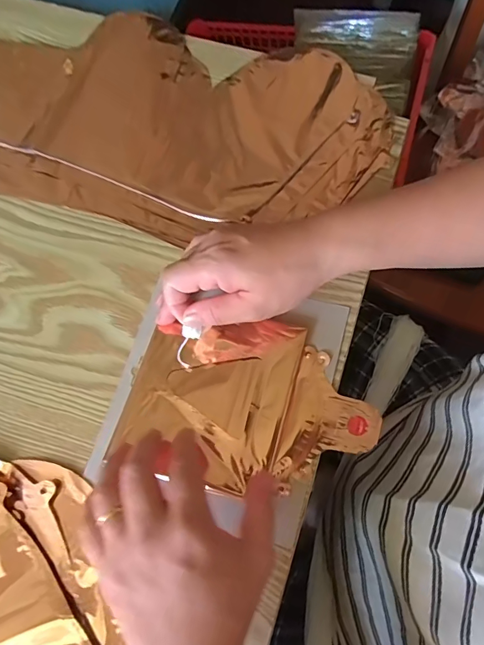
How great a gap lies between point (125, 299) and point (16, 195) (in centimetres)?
15.3

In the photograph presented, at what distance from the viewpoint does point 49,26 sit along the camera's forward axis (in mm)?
504

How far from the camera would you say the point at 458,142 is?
73.3 centimetres

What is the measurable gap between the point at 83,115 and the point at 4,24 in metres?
0.16

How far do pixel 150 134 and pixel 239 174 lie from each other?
9.9 centimetres

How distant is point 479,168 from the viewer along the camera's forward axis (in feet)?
0.95

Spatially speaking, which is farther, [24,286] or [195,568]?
[24,286]

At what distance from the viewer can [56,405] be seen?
0.35m

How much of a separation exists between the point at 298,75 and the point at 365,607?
521mm

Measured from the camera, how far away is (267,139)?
16.48 inches

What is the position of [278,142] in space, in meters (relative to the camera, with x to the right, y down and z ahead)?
(0.037, -0.166, 0.418)

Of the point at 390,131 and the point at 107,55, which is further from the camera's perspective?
the point at 107,55

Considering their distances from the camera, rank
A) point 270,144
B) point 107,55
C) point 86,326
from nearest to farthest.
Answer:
point 86,326 → point 270,144 → point 107,55

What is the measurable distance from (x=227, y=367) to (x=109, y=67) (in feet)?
1.11

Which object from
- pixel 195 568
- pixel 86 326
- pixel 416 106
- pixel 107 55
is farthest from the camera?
pixel 416 106

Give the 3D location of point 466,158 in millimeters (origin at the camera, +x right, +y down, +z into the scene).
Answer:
(379, -270, 711)

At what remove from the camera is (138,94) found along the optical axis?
18.04 inches

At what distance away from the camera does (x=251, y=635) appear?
0.888ft

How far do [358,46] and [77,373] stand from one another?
730 mm

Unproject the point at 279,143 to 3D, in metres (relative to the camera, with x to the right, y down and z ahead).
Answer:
(0.039, -0.164, 0.418)

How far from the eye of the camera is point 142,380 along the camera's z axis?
0.34 metres

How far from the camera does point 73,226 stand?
41.0 cm

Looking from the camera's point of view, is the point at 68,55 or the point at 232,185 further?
the point at 68,55
